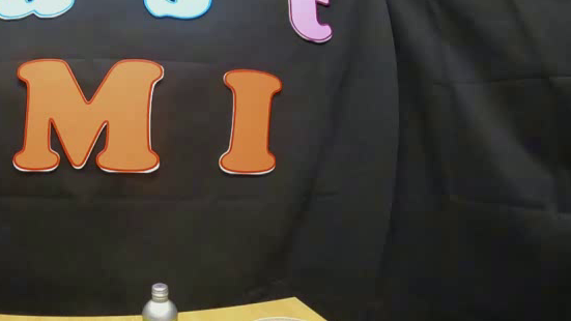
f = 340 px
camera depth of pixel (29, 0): 0.603 meters
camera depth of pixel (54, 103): 0.638 meters
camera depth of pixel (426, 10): 0.966 meters
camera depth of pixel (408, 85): 1.029 meters
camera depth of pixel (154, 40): 0.748 meters
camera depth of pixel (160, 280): 0.741 meters
